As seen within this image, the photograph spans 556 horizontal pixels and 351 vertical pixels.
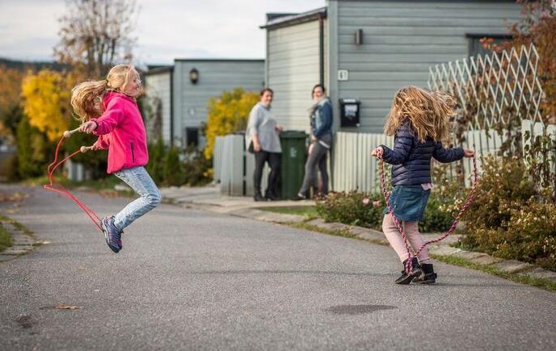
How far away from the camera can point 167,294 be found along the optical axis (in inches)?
274

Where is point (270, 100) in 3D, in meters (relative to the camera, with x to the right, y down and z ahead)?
(-0.13, -1.28, 16.53)

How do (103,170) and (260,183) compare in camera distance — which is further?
(103,170)

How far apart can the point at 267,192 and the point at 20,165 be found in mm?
24284

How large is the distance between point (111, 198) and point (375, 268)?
44.2 feet

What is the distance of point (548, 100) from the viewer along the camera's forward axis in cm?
1457

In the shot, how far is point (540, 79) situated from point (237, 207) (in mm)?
5228

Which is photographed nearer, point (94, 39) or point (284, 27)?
point (284, 27)

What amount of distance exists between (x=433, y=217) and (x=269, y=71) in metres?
11.9

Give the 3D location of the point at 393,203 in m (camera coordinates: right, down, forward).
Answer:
(0.91, 0.22, 7.59)

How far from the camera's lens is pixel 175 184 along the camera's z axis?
79.6 feet

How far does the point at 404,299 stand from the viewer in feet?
22.1

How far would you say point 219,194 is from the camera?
19.8 metres

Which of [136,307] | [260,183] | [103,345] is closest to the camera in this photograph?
[103,345]

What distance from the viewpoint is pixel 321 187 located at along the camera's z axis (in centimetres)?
1648

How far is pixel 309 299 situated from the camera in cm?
671

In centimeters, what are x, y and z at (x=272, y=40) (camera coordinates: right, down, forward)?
(-12, -307, 2199)

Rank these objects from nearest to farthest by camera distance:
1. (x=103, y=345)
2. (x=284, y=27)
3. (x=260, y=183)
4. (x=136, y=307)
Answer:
(x=103, y=345) → (x=136, y=307) → (x=260, y=183) → (x=284, y=27)

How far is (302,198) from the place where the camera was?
16889mm

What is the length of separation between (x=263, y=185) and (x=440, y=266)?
33.2 feet

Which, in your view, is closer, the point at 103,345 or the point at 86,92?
the point at 103,345

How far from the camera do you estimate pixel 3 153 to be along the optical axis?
194 feet

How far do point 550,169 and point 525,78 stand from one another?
3694 mm
